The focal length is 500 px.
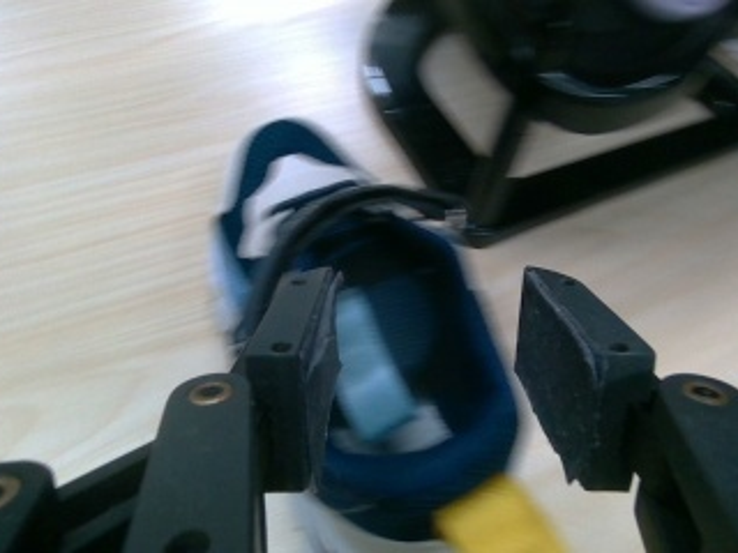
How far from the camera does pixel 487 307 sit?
0.827 ft

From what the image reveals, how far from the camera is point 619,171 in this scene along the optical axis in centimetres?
29.7

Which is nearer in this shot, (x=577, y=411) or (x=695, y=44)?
(x=577, y=411)

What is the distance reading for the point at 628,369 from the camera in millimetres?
70

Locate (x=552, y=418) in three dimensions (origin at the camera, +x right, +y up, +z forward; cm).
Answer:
(3.3, -2.5, 8.9)

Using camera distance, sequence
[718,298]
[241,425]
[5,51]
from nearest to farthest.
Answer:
[241,425], [718,298], [5,51]

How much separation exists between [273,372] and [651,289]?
0.255 metres

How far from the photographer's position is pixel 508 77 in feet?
0.628

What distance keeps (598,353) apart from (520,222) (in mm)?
208

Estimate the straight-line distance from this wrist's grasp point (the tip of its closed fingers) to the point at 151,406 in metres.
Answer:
0.154

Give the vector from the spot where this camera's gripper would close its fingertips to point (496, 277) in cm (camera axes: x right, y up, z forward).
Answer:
(5.5, 0.7, 14.8)

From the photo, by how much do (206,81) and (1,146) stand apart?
0.121 meters

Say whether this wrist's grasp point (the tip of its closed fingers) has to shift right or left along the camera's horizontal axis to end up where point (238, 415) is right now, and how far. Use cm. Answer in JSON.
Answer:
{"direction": "left", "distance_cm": 2.9}

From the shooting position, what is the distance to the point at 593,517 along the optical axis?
20.4 cm

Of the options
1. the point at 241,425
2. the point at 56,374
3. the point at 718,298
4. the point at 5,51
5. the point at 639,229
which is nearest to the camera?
the point at 241,425

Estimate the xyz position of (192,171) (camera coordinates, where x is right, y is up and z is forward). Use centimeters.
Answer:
(-9.9, 5.9, 28.3)

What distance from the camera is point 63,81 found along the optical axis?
0.314 m

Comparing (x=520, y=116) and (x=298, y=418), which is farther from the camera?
(x=520, y=116)

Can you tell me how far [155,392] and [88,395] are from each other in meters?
0.028

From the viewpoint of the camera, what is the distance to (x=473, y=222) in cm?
26.1

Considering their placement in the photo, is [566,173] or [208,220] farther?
[566,173]

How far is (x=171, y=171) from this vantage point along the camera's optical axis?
11.12 inches

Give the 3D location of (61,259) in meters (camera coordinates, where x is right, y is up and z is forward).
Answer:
(-0.151, 0.009, 0.248)

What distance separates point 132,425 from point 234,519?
0.186m

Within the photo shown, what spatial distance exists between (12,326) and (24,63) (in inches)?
7.50

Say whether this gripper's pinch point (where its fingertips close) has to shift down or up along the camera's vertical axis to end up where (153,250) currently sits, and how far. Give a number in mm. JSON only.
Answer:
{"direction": "up", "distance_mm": 21}

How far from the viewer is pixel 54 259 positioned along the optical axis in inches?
9.75
